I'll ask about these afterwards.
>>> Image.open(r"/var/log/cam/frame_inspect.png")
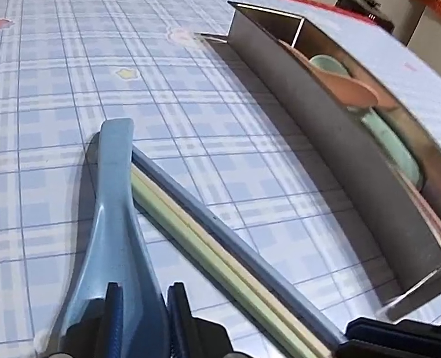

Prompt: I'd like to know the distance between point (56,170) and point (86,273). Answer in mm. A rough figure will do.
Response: around 61 mm

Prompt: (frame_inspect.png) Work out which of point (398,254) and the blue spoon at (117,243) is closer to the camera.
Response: the blue spoon at (117,243)

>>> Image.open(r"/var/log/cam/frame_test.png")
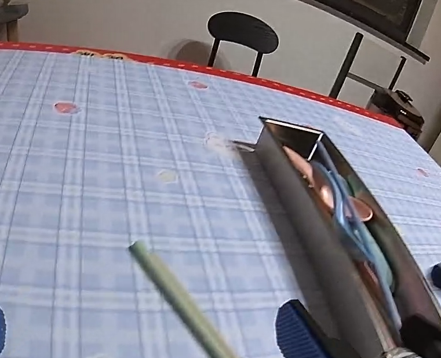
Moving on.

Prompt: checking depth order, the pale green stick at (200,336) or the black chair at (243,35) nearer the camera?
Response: the pale green stick

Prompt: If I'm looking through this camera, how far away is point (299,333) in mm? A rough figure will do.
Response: around 99 mm

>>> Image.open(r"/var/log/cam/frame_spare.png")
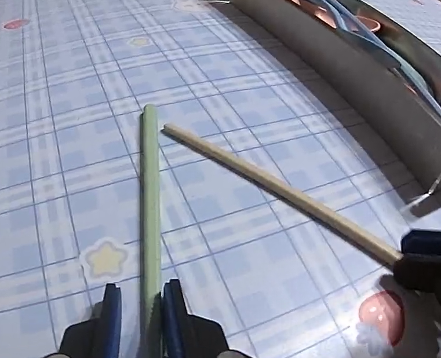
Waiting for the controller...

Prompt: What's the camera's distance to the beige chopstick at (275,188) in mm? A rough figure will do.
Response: around 167 mm

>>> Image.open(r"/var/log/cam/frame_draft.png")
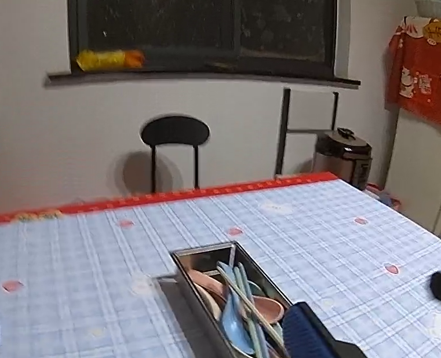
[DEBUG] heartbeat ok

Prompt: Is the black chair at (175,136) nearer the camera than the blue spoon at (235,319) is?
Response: no

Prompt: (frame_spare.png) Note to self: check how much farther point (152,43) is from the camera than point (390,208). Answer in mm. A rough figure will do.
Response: around 89 mm

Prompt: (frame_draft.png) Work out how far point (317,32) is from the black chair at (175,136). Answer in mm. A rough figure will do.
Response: around 1119 mm

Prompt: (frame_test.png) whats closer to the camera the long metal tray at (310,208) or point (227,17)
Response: the long metal tray at (310,208)

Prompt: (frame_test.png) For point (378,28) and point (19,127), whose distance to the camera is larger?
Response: point (378,28)

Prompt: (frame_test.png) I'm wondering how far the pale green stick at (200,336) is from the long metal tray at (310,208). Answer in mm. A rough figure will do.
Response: around 148 mm

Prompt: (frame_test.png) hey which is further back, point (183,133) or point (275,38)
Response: point (275,38)

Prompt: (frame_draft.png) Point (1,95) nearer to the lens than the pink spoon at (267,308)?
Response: no

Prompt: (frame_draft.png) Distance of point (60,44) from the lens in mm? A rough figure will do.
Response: around 1127 mm

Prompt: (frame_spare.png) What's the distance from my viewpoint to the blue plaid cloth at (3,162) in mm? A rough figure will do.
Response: around 164 mm

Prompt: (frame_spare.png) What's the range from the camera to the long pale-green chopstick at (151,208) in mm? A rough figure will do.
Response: around 150 mm

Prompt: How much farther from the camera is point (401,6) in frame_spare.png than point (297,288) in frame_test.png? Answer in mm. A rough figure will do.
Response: 184 mm

